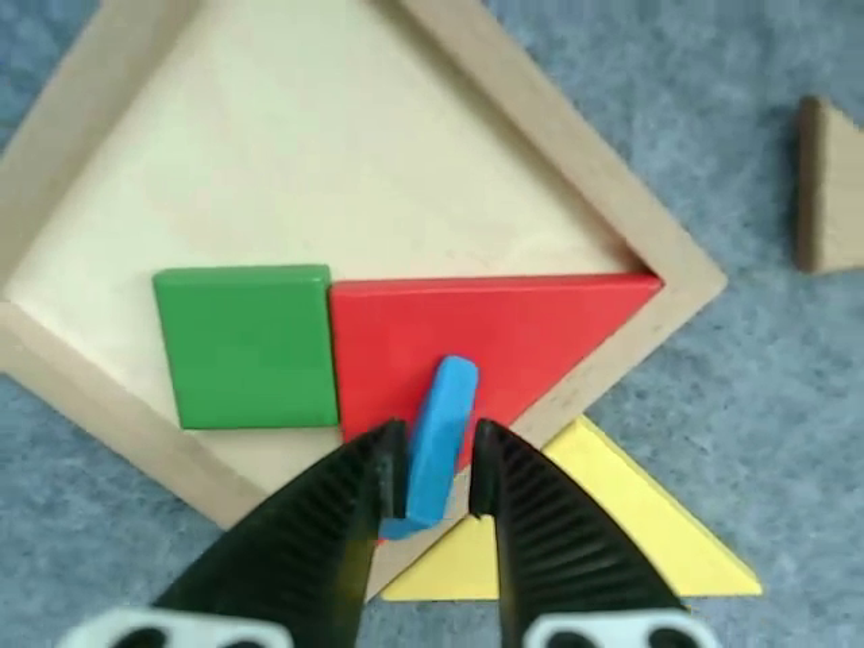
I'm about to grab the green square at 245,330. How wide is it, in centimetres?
3.4 cm
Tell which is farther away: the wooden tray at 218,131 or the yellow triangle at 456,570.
the yellow triangle
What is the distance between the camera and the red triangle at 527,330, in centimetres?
12.7 cm
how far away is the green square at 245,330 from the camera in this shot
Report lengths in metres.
0.126 m
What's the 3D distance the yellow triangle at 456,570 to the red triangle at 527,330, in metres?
0.063 m
